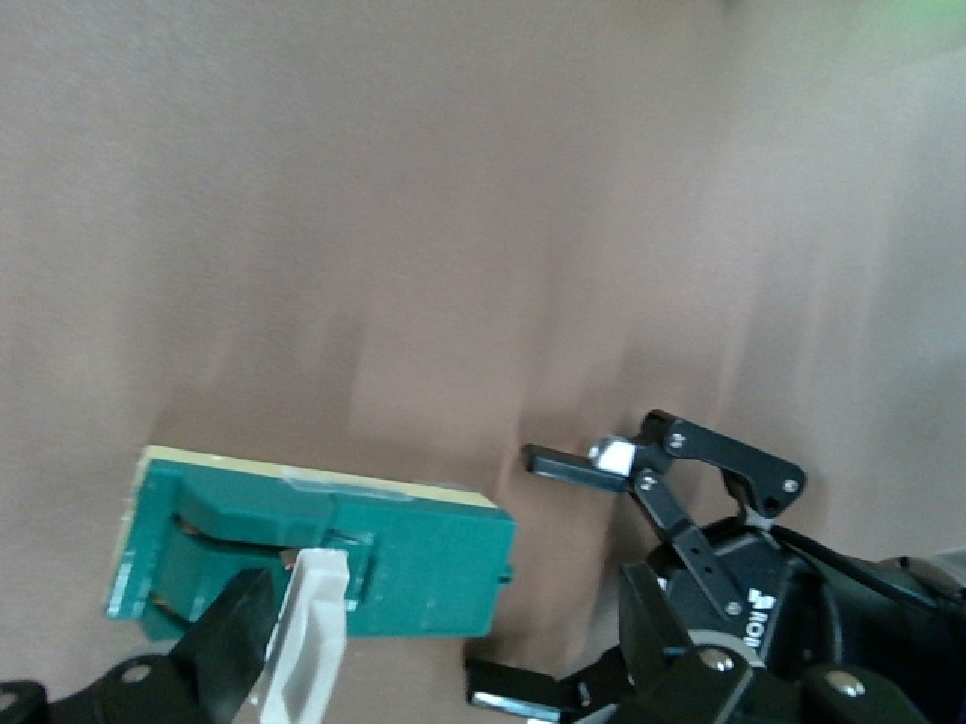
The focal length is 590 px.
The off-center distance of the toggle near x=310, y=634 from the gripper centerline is 2.8 cm to the left.
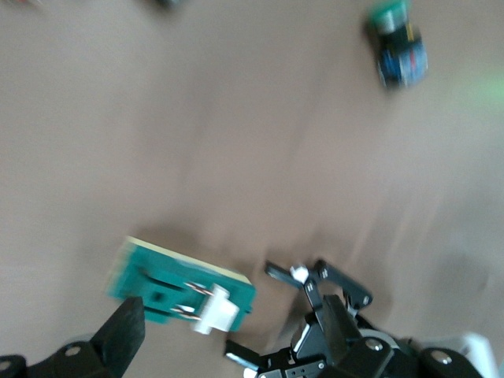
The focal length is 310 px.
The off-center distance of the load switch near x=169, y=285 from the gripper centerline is 5.2 cm to the left.
